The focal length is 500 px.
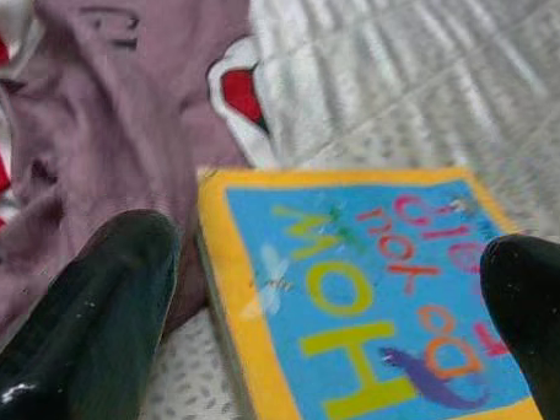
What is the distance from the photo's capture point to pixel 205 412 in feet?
0.63

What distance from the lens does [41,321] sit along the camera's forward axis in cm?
6.5

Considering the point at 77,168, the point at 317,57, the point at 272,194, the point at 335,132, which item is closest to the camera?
the point at 77,168

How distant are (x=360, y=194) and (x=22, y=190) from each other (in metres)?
0.17

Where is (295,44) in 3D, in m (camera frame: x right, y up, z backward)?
(0.013, 0.137, -0.414)

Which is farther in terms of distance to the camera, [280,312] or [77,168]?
[280,312]

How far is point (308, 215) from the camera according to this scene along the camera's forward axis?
25.8cm

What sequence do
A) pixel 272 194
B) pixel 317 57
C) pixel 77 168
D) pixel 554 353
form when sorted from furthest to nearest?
pixel 317 57, pixel 272 194, pixel 77 168, pixel 554 353

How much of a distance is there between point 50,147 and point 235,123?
0.373 ft

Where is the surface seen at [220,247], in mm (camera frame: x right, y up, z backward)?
(-27, -17, -226)

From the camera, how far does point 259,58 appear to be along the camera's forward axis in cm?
38.7

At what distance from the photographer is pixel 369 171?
0.30 meters

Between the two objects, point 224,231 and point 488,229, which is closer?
point 224,231

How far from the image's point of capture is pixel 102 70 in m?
0.18

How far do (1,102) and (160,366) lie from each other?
0.13 metres

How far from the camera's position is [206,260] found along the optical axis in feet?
0.72

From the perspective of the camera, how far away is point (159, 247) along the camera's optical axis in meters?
0.09

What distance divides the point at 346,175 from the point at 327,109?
0.08 m

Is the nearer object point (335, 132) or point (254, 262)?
point (254, 262)

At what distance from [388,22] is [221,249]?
350 millimetres

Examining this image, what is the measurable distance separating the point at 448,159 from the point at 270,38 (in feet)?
0.59

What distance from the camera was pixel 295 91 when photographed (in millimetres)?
364

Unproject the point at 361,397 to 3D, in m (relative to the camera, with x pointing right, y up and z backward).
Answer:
(0.031, -0.072, -0.190)
